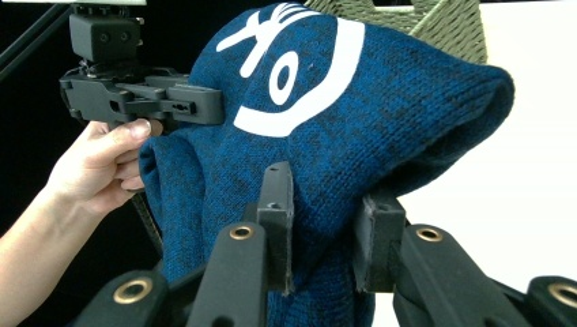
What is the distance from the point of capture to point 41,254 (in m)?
0.29

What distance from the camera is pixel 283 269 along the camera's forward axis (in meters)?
0.07

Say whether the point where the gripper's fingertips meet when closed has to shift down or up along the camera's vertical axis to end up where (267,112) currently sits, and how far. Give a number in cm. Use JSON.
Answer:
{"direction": "up", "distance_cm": 2.7}

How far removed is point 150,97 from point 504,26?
1.485 ft

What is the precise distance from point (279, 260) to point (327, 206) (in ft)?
0.06

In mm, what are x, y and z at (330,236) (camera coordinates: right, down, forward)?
(12, 20, 82)

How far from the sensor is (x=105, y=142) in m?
0.22

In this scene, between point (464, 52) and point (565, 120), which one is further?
point (464, 52)

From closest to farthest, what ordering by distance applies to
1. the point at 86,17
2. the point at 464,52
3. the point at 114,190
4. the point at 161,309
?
the point at 161,309 < the point at 86,17 < the point at 114,190 < the point at 464,52

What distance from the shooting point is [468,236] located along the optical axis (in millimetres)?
275

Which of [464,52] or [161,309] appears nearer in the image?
[161,309]

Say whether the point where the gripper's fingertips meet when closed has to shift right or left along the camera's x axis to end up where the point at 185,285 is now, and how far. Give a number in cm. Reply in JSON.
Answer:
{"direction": "left", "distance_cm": 3.0}

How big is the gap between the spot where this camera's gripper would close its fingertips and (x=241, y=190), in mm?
27

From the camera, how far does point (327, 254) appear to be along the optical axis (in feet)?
0.28

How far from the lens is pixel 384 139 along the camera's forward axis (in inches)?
2.90

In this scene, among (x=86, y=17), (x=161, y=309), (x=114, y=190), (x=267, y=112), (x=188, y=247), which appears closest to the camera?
(x=161, y=309)

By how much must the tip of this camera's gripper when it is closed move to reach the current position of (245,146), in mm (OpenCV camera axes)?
(-26, -13, 9)

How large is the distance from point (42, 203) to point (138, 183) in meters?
0.10

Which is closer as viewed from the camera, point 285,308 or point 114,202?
point 285,308

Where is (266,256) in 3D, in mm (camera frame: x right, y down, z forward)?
(-4, 18, 58)

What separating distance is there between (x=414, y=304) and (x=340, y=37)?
78 mm

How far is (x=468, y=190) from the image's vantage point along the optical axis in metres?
0.30

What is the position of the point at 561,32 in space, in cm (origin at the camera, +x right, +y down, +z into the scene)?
(32.0, -15.4, 34.6)

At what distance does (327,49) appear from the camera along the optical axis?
9.6cm

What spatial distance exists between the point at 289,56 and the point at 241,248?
0.08 meters

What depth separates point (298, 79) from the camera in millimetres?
102
